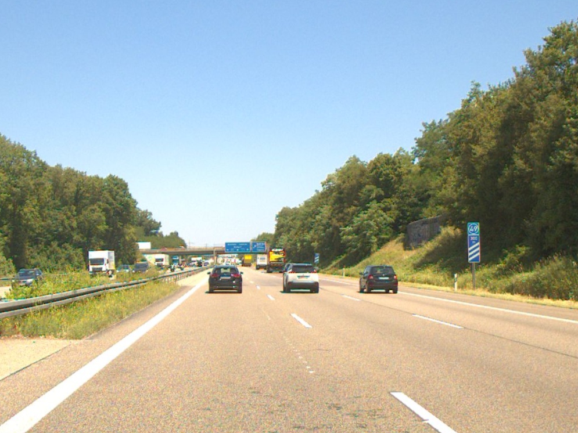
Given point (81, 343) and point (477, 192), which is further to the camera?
point (477, 192)

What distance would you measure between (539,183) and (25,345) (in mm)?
43543

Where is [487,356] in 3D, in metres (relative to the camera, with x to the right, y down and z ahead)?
(3.34, 2.25, 15.89)

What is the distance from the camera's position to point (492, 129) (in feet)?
244

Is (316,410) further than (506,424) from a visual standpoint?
Yes

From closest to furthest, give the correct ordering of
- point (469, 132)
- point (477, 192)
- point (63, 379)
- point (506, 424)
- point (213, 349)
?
point (506, 424), point (63, 379), point (213, 349), point (477, 192), point (469, 132)

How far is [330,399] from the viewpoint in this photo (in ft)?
34.6

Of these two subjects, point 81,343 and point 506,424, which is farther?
point 81,343

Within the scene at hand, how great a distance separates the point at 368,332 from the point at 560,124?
35185 millimetres

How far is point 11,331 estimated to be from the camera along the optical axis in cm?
1854

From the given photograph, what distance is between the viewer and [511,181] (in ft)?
204

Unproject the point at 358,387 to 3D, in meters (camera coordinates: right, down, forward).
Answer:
(0.87, 2.03, 11.68)

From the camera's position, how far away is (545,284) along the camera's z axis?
43.9 meters

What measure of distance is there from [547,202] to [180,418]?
44756 mm

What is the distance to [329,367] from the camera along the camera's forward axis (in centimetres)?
1397

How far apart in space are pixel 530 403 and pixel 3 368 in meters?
7.37

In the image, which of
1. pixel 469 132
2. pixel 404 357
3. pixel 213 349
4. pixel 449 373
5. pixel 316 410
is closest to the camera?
pixel 316 410

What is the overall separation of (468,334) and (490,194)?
47.3m

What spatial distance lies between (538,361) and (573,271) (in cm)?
2830

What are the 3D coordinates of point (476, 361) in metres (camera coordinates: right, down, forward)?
(2.95, 2.19, 14.82)

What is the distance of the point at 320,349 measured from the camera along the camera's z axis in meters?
16.8

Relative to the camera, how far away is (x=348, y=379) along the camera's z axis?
40.9 feet

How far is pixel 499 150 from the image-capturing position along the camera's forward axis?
65824 millimetres
